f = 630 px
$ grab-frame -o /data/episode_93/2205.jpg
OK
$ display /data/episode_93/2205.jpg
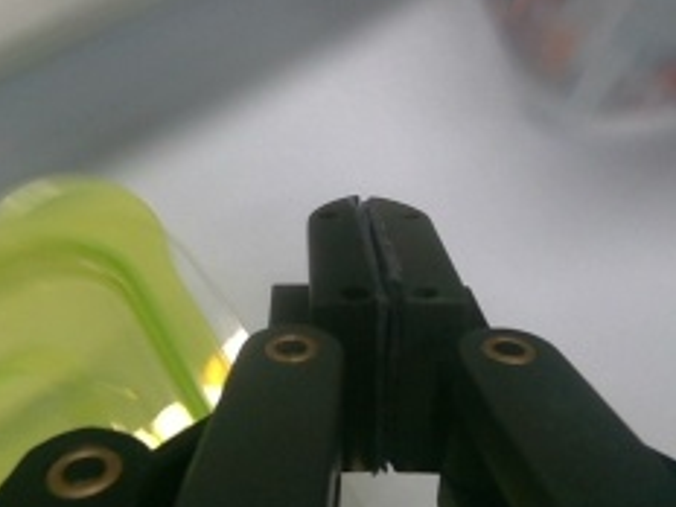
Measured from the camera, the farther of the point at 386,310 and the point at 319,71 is the point at 319,71.
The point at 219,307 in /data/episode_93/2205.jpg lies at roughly 15.5 centimeters from the camera.
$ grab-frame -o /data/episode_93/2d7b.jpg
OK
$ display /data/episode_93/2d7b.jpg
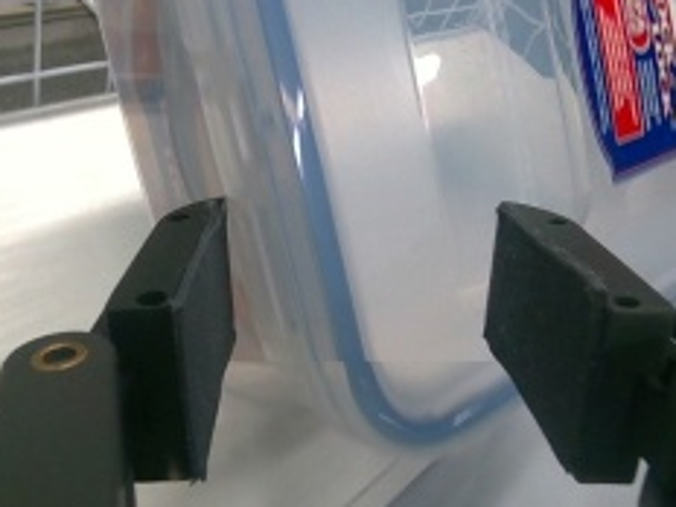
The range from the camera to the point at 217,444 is 34.1 centimeters.
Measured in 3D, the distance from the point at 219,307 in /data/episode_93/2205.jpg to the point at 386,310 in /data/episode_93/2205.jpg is 7.6 centimeters.
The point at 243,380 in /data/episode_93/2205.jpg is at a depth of 7.3 centimeters.
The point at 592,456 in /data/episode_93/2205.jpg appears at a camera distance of 6.1 centimeters.
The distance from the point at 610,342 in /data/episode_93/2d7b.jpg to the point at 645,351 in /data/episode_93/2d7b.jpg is 0.5 centimeters.
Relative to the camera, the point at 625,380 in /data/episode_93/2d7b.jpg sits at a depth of 8.0 centimeters.
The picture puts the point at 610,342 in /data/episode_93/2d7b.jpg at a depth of 7.8 centimeters.
